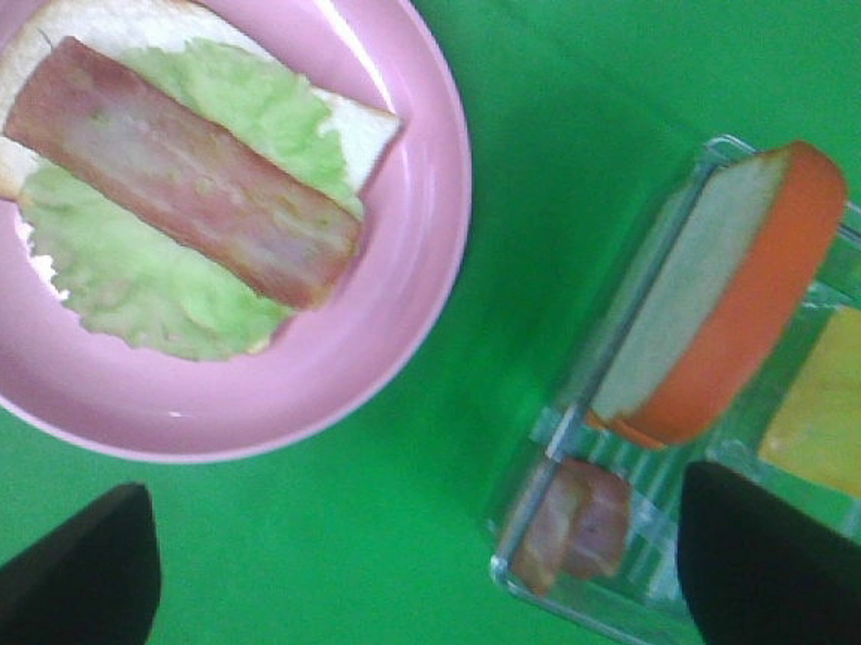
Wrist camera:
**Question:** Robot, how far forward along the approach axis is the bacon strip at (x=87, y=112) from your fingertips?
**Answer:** About 172 mm along the axis.

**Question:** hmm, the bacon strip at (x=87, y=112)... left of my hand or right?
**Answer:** Left, judging by the image.

